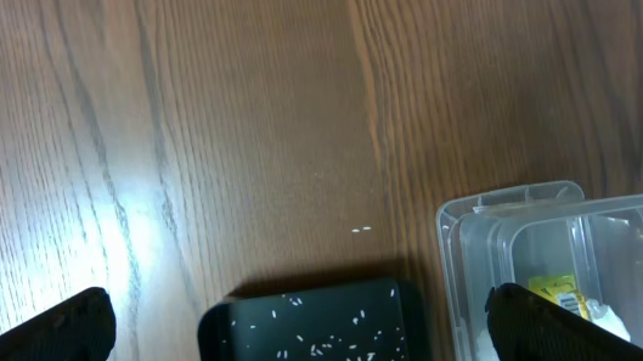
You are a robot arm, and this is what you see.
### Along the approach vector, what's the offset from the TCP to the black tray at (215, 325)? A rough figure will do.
around 18 centimetres

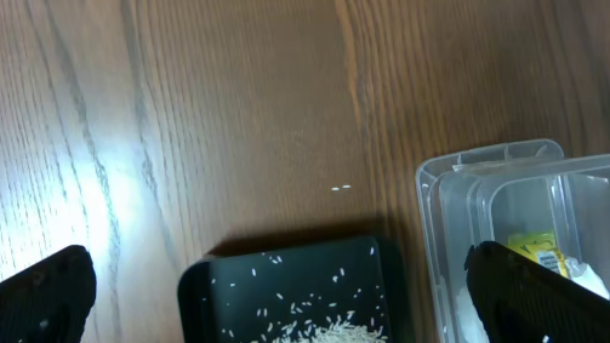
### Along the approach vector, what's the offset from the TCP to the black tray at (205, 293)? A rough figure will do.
around 18 centimetres

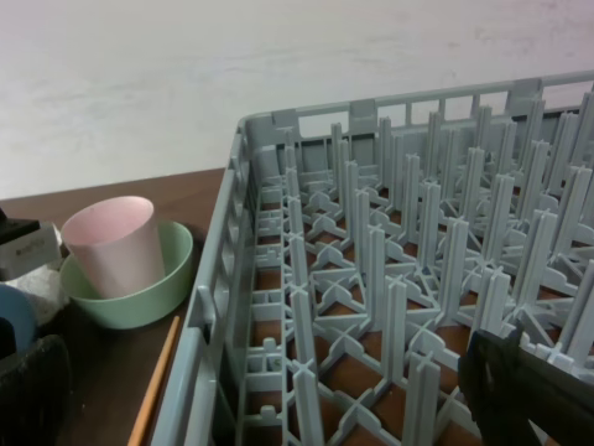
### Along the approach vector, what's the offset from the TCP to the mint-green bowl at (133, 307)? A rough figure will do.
around 19 centimetres

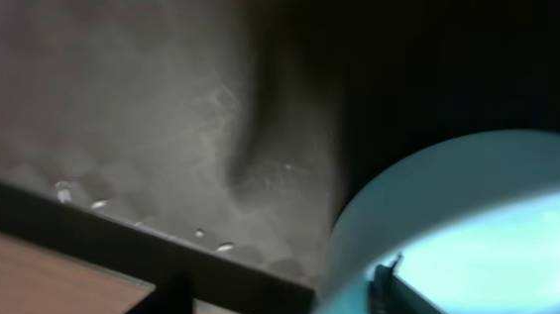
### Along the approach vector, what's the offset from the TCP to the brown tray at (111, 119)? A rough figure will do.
around 3 centimetres

